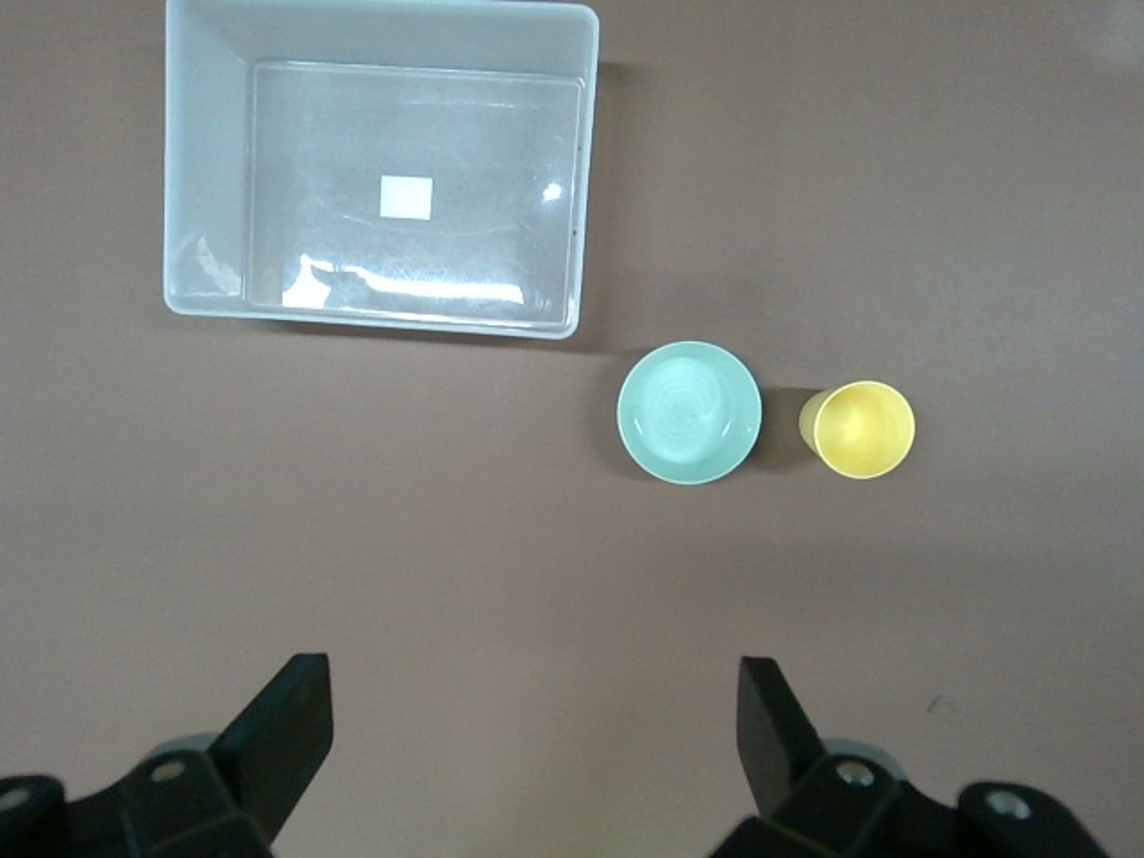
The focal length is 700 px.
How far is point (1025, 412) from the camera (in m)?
0.611
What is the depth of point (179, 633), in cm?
66.0
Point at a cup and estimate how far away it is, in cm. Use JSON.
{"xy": [855, 424], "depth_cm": 60.1}
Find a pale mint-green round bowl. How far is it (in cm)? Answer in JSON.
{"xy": [689, 412], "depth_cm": 62.1}
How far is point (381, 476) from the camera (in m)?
0.637
